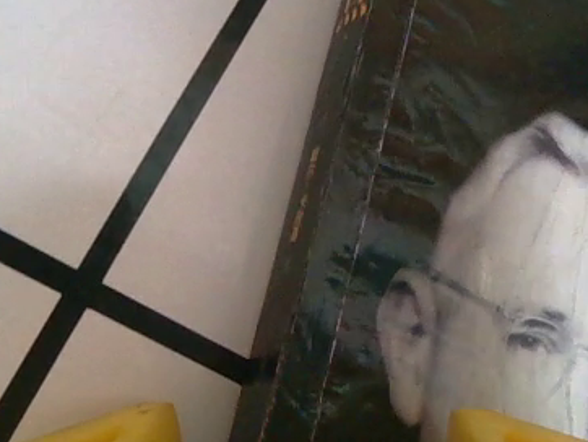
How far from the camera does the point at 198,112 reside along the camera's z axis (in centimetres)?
9.9

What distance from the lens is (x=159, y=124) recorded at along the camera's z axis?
97 mm

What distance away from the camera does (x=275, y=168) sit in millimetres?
104

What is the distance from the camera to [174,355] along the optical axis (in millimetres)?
97

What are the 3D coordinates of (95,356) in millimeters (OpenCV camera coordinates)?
(-28, 19, 92)

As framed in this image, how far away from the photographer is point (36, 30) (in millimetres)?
91

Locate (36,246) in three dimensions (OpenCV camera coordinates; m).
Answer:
(-0.036, 0.003, 0.090)

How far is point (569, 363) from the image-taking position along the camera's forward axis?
105 mm

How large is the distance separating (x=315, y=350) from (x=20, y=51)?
0.059 meters

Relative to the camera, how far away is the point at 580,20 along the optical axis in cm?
10.9

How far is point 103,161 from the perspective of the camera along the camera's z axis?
0.308 ft

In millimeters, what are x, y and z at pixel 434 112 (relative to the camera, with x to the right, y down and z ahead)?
(22, -17, 99)

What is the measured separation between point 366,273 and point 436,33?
39 millimetres

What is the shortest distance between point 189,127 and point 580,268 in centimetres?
6.8

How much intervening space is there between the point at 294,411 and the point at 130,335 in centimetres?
2.6

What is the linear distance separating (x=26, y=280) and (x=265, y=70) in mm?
48

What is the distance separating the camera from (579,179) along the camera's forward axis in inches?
4.21
